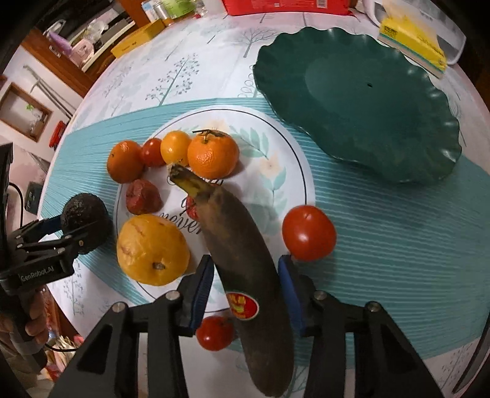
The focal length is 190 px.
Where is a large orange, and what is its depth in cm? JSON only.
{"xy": [213, 154], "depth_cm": 12.4}
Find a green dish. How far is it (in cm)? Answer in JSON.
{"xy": [373, 109], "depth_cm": 12.8}
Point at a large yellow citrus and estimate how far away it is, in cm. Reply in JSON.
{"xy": [153, 254], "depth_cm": 10.3}
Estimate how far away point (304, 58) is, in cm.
15.7
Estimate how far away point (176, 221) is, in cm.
15.2
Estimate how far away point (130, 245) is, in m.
0.098
